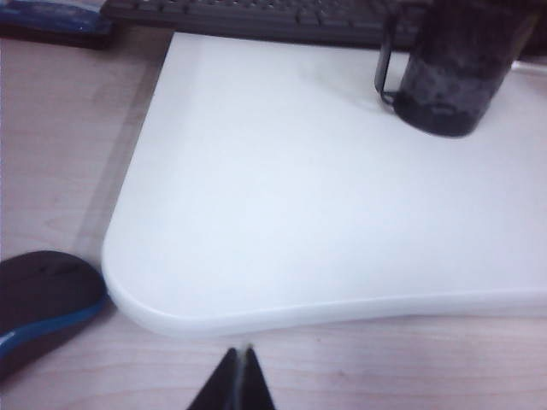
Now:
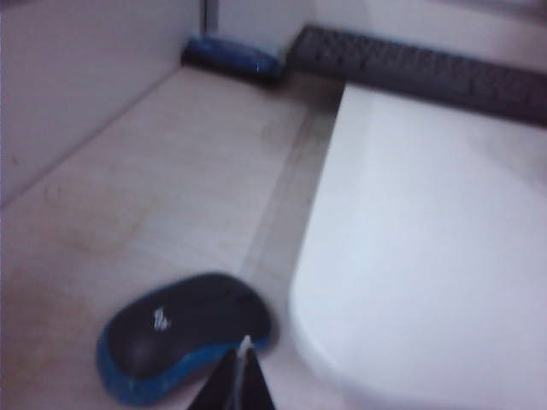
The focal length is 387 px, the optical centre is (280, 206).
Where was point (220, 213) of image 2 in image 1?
[47, 190]
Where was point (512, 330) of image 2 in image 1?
[326, 235]
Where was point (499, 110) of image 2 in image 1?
[327, 37]
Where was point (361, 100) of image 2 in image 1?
[190, 46]
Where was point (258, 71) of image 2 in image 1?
[82, 30]
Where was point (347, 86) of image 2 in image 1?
[176, 33]
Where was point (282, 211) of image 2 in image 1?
[121, 174]
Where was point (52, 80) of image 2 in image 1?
out of view
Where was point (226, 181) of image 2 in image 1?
[52, 155]
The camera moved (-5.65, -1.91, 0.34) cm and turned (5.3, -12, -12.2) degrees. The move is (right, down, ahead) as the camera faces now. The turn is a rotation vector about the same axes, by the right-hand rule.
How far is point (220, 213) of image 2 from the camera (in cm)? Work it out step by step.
Match in image 1: (47, 190)
Lens distortion: small
Corrected for the turn = (47, 190) rotated by (-5.3, 12, 12.2) degrees = (151, 189)
Parallax in x = 151 - 220 = -69 px
Pixels from centre = 151 - 280 = -129 px
Depth = (focal length * move right - pixels from centre * move ahead) / parallax = (387 * (-5.65) - (-129) * 0.34) / (-69) = (-2186.55 - (-43.86)) / (-69) = -2142.69 / (-69) = 31.1 cm
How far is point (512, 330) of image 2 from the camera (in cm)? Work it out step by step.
Match in image 1: (326, 235)
Lens distortion: small
Corrected for the turn = (326, 235) rotated by (-5.3, 12, 12.2) degrees = (400, 292)
Parallax in x = 400 - 512 = -112 px
Pixels from centre = 400 - 280 = 120 px
Depth = (focal length * move right - pixels from centre * move ahead) / parallax = (387 * (-5.65) - 120 * 0.34) / (-112) = (-2186.55 - 40.8) / (-112) = -2227.35 / (-112) = 19.9 cm
